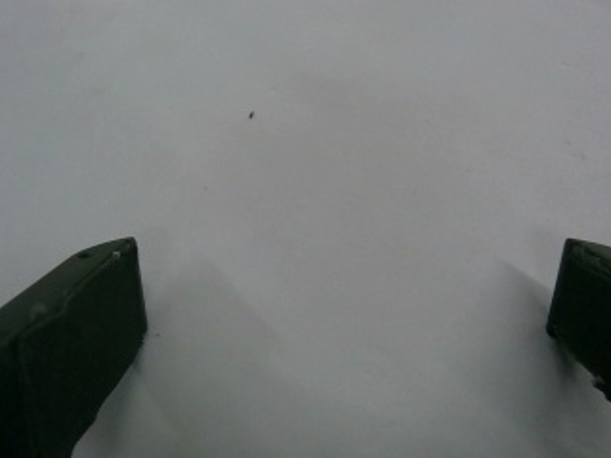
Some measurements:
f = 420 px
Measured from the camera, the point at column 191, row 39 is 0.14 m away.
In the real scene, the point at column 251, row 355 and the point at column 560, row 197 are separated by 0.09 m, point to point.
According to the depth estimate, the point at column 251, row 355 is 0.09 m from the camera.
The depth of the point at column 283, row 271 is 0.10 m.
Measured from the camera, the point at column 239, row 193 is 0.11 m away.
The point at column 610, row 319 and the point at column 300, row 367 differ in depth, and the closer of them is the point at column 610, row 319.
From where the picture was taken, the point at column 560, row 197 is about 0.11 m away.
